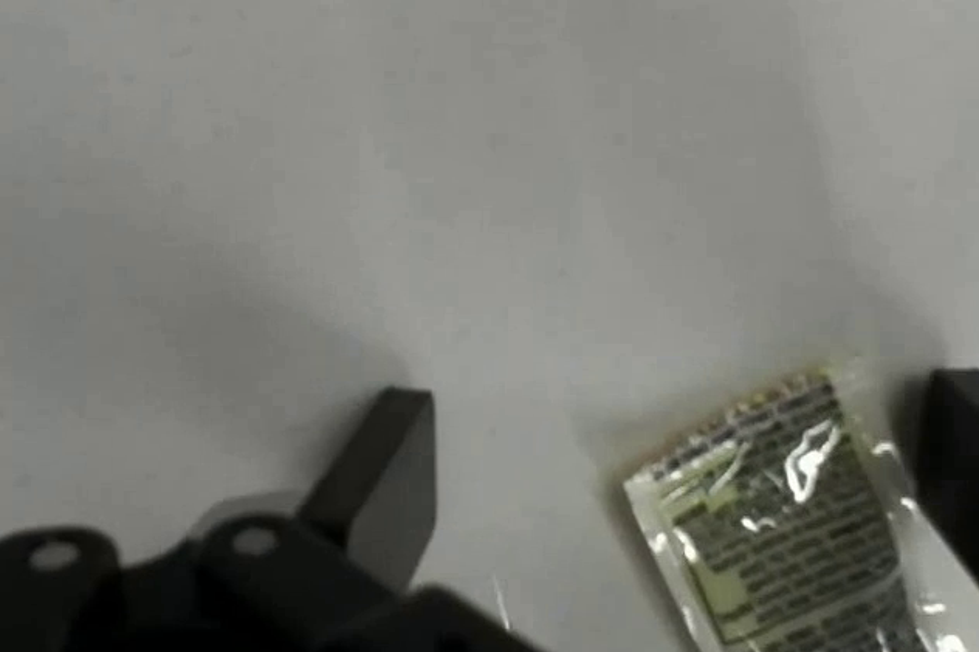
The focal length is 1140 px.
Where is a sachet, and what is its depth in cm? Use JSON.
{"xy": [786, 555], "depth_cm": 16.8}
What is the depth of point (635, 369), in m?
0.159
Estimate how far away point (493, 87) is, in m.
0.147
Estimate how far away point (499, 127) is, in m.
0.149
